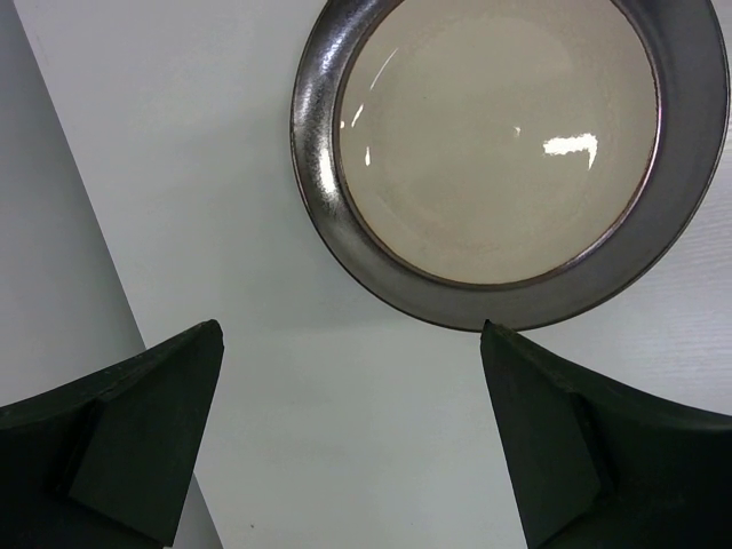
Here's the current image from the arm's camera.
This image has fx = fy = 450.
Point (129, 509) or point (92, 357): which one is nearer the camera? point (129, 509)
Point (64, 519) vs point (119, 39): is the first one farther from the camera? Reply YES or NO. NO
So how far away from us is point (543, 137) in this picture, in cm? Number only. 25.5
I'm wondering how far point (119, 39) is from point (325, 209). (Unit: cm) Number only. 19.4
